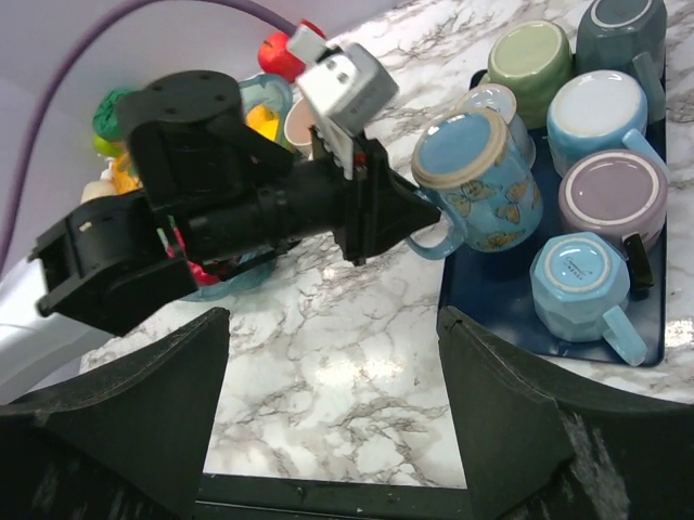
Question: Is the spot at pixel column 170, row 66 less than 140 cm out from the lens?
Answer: yes

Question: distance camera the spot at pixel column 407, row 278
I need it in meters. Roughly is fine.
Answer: 0.53 m

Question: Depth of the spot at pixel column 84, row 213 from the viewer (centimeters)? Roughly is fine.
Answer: 27 cm

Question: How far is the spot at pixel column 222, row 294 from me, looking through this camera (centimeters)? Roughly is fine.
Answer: 58 cm

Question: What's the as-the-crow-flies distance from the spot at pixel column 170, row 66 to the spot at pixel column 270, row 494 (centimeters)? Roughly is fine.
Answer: 77 cm

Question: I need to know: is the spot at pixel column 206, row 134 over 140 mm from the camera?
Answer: yes

